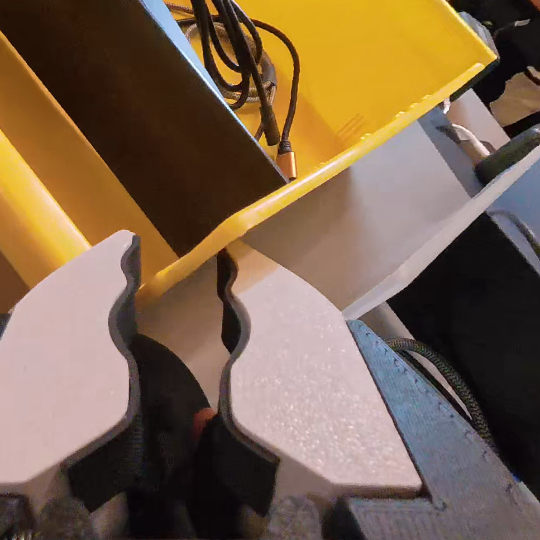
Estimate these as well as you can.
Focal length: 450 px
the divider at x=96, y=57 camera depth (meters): 0.180
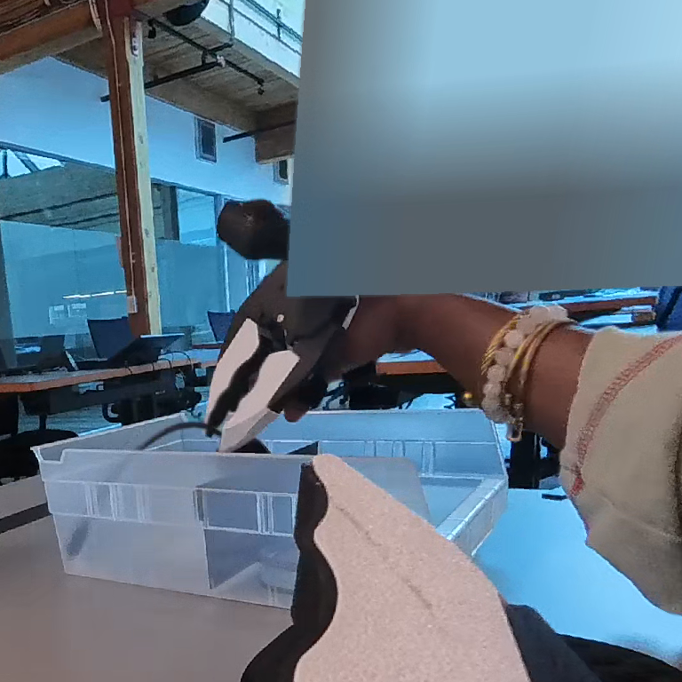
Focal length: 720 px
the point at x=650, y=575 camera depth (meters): 0.418
